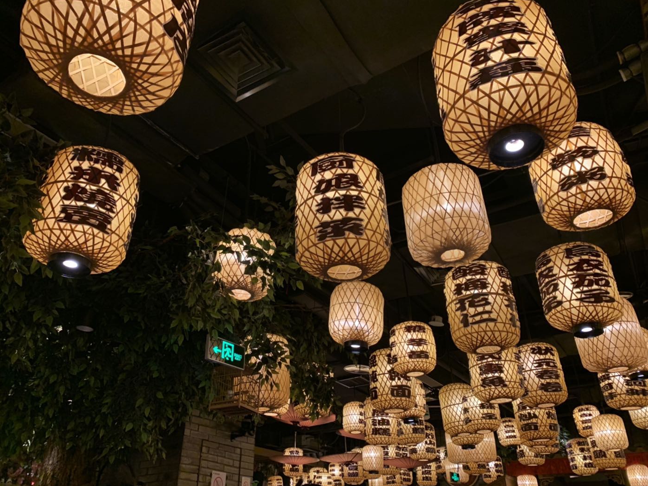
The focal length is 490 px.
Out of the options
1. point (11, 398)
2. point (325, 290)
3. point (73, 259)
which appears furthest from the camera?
point (325, 290)

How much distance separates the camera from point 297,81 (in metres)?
2.71

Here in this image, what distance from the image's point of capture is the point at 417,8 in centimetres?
227

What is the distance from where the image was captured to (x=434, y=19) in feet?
7.59

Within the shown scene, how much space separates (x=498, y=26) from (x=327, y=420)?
18.0ft

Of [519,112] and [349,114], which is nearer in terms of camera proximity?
[519,112]

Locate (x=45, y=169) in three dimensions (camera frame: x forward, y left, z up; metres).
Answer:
(2.12, 1.20, 0.31)

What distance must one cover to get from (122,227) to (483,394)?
132 inches

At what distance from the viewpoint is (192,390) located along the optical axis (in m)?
4.03

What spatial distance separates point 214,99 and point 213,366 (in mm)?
2176

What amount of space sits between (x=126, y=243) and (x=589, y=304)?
243 cm

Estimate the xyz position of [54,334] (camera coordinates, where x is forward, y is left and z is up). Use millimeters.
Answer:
(3414, 1865, -635)

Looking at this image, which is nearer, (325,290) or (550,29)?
(550,29)

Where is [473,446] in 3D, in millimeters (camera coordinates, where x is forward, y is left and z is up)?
(5892, -1795, -2443)

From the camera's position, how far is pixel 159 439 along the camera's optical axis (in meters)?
3.96

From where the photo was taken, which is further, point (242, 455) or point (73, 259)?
point (242, 455)

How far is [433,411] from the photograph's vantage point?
1083cm

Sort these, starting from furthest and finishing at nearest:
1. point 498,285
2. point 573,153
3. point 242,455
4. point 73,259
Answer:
point 242,455 → point 498,285 → point 573,153 → point 73,259

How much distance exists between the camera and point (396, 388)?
462 cm

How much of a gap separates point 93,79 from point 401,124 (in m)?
2.76

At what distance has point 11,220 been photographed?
205 centimetres

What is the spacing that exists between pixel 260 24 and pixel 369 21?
21.9 inches

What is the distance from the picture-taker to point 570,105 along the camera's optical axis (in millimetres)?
1432
